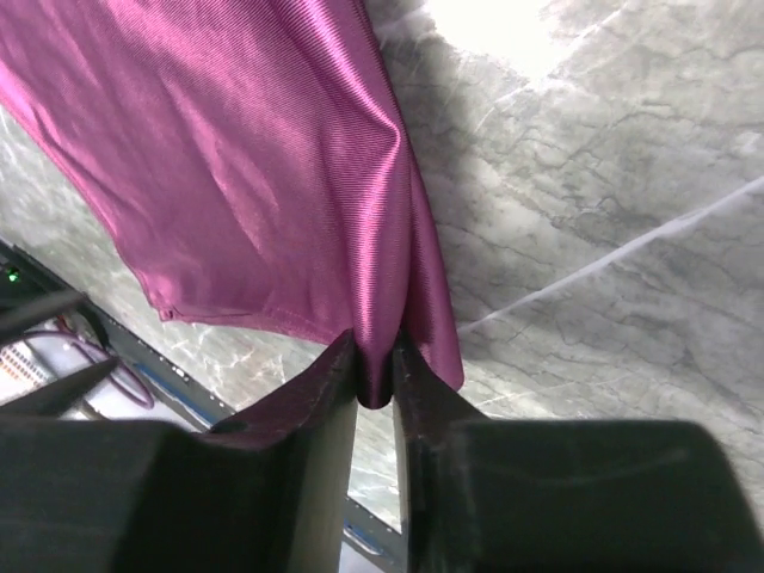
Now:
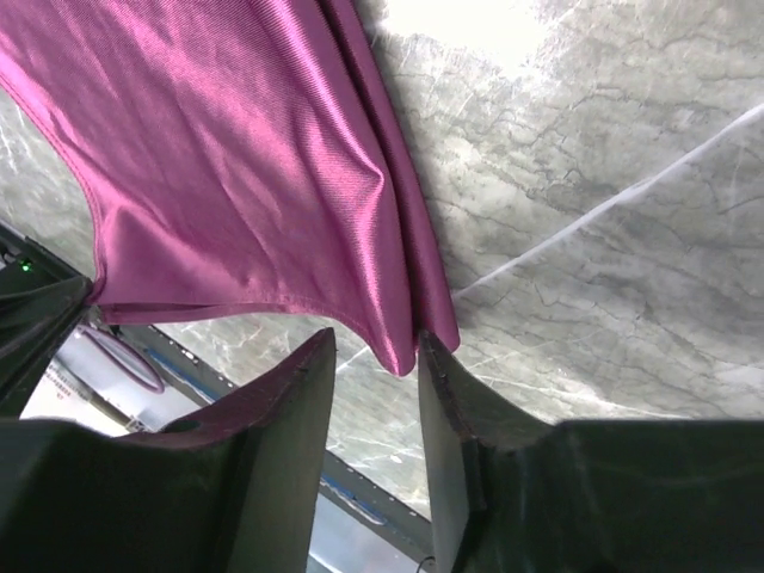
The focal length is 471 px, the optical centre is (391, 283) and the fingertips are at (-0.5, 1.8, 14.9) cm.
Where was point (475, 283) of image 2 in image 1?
[488, 316]
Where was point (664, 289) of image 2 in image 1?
[709, 334]
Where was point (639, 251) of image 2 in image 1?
[681, 291]
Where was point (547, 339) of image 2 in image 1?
[567, 380]
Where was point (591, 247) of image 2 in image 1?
[624, 284]
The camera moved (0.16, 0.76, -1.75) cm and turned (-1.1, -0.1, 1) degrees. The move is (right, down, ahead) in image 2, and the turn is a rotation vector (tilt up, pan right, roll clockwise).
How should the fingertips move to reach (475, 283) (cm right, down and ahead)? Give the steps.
Match in image 1: (488, 316)
Lens distortion: small
With the camera's turn undone = (488, 316) rotated by (1.1, 0.1, -1) degrees = (489, 305)
Parallax in y = 305 - 283 = 22 px
Pixels from centre = 305 - 283 = 22 px
Depth = (focal length * move down - pixels from centre * move ahead) / parallax = (471 * 0.76 - 22 * (-1.75)) / 22 = (357.96 - (-38.5)) / 22 = 396.46 / 22 = 18.0 cm
Right of the camera = (x - centre x) * depth / focal length = (475 - 391) * 18.0 / 471 = 3.2 cm
Down from the camera = (y - centre y) * depth / focal length = (283 - 283) * 18.0 / 471 = 0.0 cm
From the fingertips = (right, down, depth) - fingertips = (3.2, 0.0, 18.0) - (-0.5, 1.8, 14.9) = (3.7, -1.8, 3.1) cm
Is that point where the fingertips would close? no
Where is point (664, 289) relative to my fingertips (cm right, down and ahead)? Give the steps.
Match in image 1: (709, 334)
Lens distortion: small
With the camera's turn undone = (709, 334) rotated by (1.1, 0.1, -1) degrees = (710, 319)
Parallax in x = 710 - 664 = 46 px
Pixels from centre = 710 - 391 = 319 px
Depth = (focal length * move right - pixels from centre * move ahead) / parallax = (471 * 0.16 - 319 * (-1.75)) / 46 = (75.36 - (-558.25)) / 46 = 633.61 / 46 = 13.8 cm
Right of the camera = (x - centre x) * depth / focal length = (664 - 391) * 13.8 / 471 = 8.0 cm
Down from the camera = (y - centre y) * depth / focal length = (289 - 283) * 13.8 / 471 = 0.2 cm
From the fingertips = (right, down, depth) - fingertips = (8.0, 0.2, 13.8) - (-0.5, 1.8, 14.9) = (8.5, -1.6, -1.1) cm
Is that point where the fingertips would close? no
